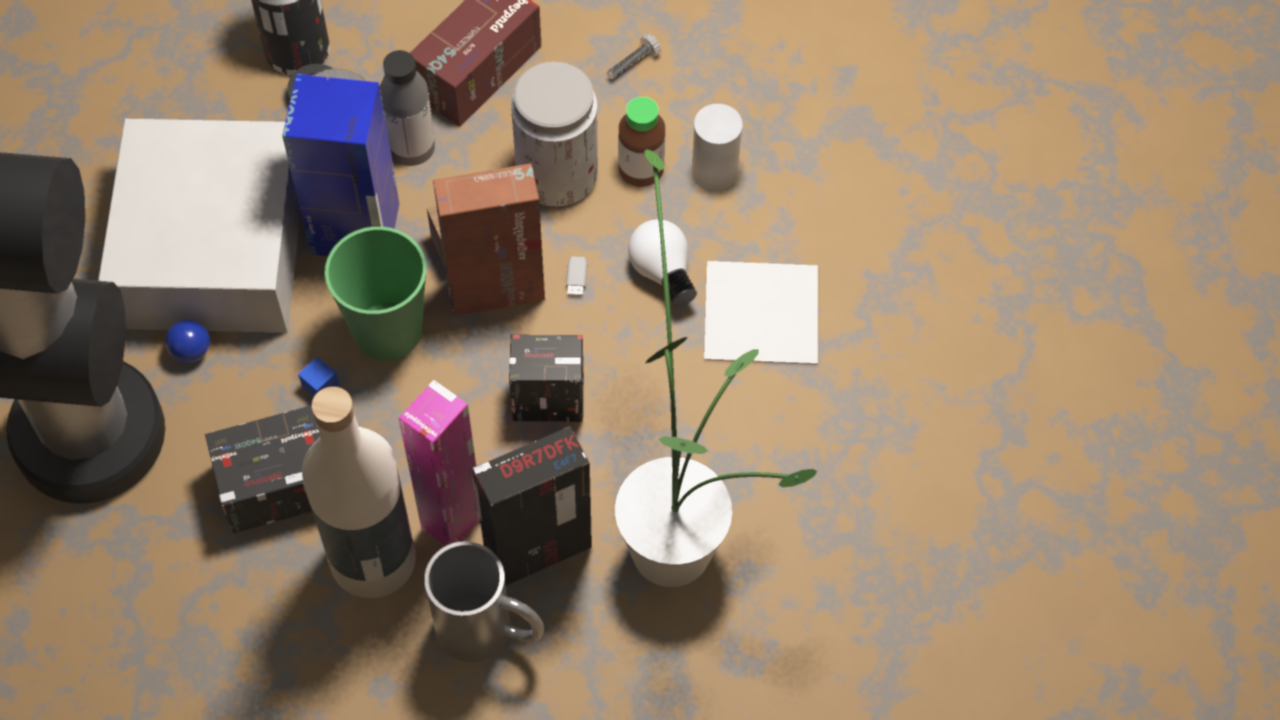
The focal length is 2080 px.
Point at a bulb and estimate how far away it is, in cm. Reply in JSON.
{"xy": [651, 261], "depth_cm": 193.9}
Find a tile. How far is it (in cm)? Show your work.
Location: (762, 312)
Edges: (706, 310), (817, 315)
Size in pixels = sqrt((817 - 706)^2 + (315 - 310)^2) = 111 px
Real size ≈ 10.4 cm
Depth = focal length * real size / size in pixels = 2080 * 10.4 / 111 = 194.9 cm
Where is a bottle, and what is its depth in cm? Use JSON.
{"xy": [406, 110], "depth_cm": 195.6}
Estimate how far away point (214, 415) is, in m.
1.908
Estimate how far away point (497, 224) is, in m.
1.834
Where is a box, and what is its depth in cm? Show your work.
Location: (339, 158)
Edges: (290, 169), (390, 152)
Size in pixels = sqrt((390 - 290)^2 + (169 - 152)^2) = 101 px
Real size ≈ 9.5 cm
Depth = focal length * real size / size in pixels = 2080 * 9.5 / 101 = 195.6 cm
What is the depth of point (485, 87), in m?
2.054
